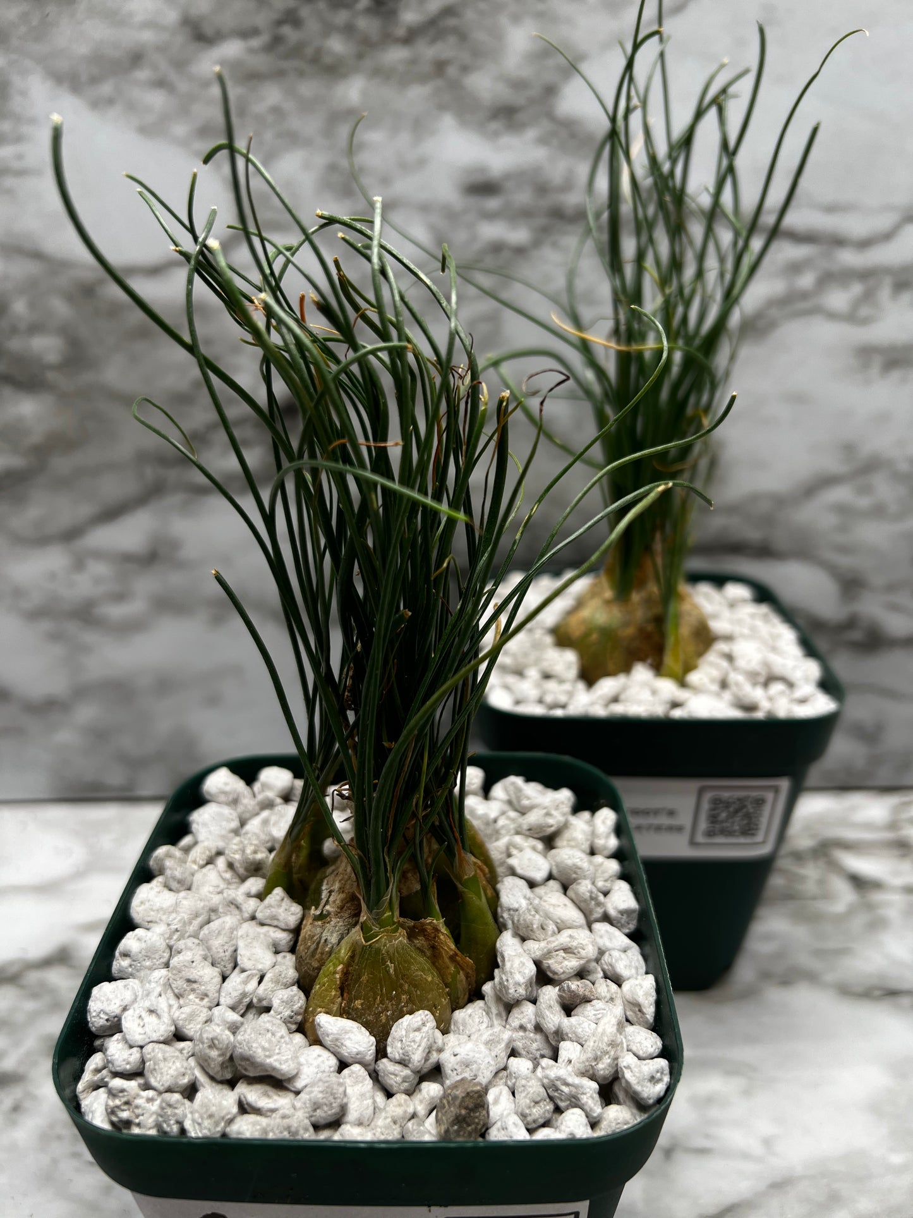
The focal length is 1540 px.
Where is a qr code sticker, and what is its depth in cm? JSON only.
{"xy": [733, 815], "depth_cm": 35.2}
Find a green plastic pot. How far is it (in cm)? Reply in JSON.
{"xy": [692, 801], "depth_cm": 35.2}
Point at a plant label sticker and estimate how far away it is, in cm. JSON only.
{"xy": [705, 816], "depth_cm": 35.3}
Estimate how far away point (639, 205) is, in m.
0.370
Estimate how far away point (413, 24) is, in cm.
35.7
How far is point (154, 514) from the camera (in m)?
0.400
